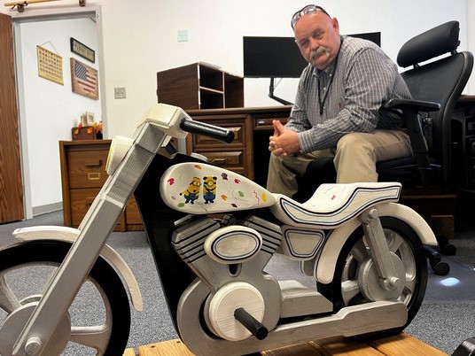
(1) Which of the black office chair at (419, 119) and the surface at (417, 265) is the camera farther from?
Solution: The black office chair at (419, 119)
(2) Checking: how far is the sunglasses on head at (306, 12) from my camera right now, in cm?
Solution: ~275.4 cm
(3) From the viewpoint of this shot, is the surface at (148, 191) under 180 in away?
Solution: Yes
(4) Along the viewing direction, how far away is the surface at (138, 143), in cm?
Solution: ~179.3 cm
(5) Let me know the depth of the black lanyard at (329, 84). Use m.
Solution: ~2.799 m
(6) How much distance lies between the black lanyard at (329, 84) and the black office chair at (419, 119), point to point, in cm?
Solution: ~44.1 cm
